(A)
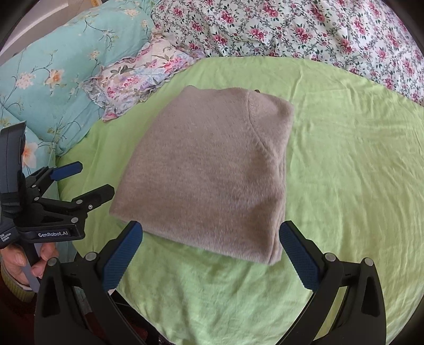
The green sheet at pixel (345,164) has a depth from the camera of 19 cm.
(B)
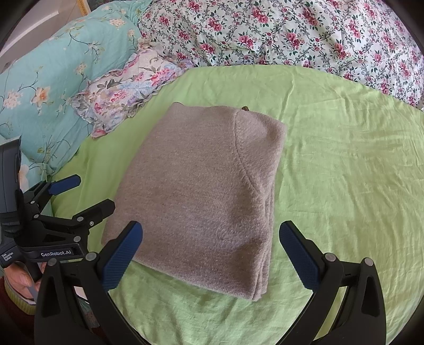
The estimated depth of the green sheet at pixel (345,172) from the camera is 20 cm.
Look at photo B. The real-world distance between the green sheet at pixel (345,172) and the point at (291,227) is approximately 20 cm.
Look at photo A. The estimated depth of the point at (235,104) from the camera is 24 cm.
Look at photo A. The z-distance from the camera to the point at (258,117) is 22 cm.
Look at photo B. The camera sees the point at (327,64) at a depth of 30 cm.
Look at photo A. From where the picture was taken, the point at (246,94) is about 25 cm away.
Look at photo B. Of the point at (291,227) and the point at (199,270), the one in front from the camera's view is the point at (291,227).
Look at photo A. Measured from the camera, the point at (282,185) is 16 cm away.
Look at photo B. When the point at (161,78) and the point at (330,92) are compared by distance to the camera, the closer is the point at (330,92).
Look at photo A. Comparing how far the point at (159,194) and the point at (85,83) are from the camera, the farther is the point at (85,83).
